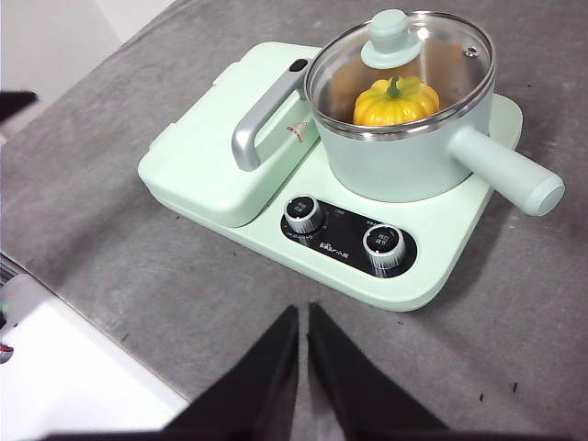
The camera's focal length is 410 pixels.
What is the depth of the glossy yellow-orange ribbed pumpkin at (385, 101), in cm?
38.1
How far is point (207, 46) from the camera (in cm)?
77.9
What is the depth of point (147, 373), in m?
0.409
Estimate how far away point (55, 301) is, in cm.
50.1
